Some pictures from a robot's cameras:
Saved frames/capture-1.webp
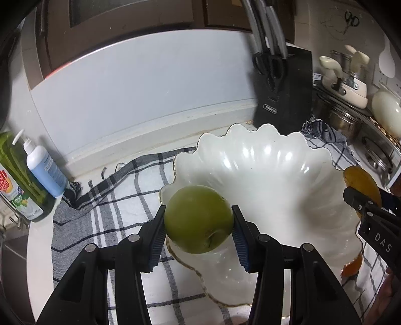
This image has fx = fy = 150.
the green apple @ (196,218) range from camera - 3.2 inches
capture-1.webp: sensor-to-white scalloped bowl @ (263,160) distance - 10.2 inches
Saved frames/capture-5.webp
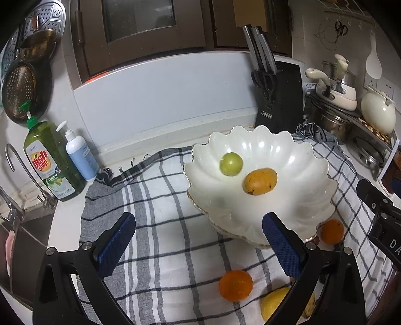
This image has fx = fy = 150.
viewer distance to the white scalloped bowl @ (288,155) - 12.5 inches
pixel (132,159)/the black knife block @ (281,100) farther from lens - pixel (132,159)
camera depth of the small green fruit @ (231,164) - 11.5 inches
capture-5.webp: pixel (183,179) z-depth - 13.4 inches
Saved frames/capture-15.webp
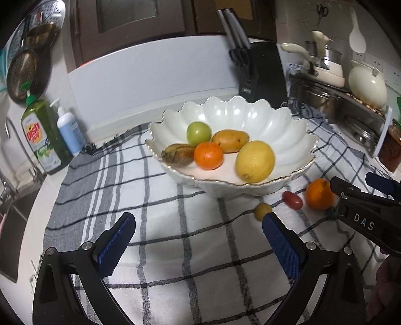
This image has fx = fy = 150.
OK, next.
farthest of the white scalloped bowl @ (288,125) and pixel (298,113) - pixel (298,113)
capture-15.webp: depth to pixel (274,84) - 14.2 inches
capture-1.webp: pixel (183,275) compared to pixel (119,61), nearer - pixel (183,275)
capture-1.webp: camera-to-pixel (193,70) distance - 10.8 inches
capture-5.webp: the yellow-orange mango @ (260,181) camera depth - 10.2 inches
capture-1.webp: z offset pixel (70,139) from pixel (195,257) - 4.5 inches
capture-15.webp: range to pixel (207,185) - 6.1 inches
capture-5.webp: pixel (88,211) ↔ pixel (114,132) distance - 8.8 inches
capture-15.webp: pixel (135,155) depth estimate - 12.4 inches
